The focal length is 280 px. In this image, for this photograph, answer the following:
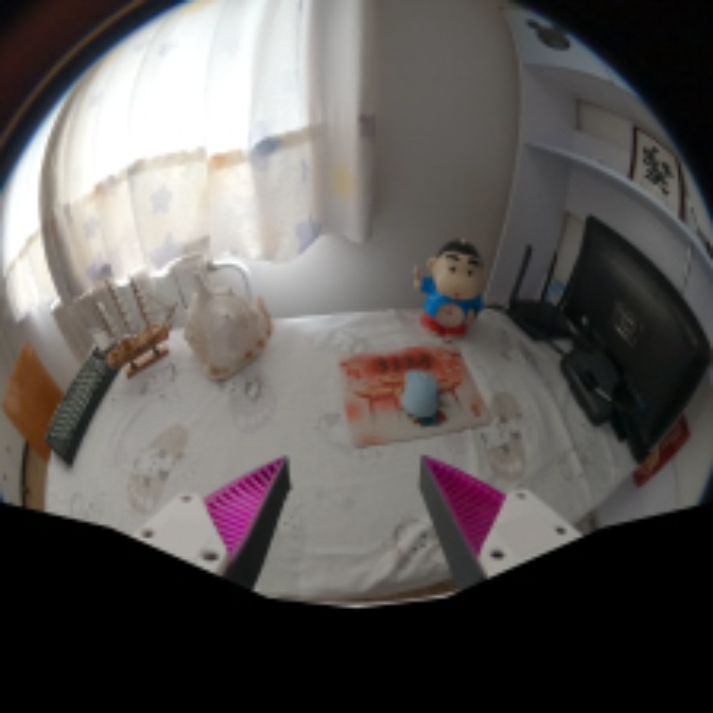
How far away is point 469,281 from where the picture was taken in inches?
19.97

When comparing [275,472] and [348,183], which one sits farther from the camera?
[348,183]

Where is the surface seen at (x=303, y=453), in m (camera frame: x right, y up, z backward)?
(-0.083, -0.154, -0.412)

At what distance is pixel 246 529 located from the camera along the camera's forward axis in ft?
0.262

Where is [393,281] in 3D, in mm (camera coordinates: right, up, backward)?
(118, 240, -882)

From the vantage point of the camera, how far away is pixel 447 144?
56.3 centimetres

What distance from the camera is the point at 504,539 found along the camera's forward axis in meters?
0.067

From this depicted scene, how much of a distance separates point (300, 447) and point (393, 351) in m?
0.281

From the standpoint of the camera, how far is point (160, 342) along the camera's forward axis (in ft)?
1.684

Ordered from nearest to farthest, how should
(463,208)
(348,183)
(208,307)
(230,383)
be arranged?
(208,307) < (230,383) < (348,183) < (463,208)

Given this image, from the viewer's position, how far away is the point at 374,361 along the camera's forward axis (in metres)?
0.563

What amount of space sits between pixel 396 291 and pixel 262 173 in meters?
0.570

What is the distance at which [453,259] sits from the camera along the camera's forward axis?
0.504 meters

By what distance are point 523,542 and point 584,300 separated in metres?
0.747

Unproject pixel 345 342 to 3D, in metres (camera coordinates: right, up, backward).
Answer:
(-0.025, 0.028, -0.603)

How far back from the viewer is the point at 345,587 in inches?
10.51

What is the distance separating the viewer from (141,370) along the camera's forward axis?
0.497 metres

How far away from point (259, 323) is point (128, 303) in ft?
0.990

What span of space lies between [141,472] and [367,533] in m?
0.390

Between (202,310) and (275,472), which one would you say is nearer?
(275,472)

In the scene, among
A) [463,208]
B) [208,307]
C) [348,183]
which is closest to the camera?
[208,307]

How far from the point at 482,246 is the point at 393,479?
78.8 centimetres

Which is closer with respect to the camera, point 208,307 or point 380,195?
point 208,307
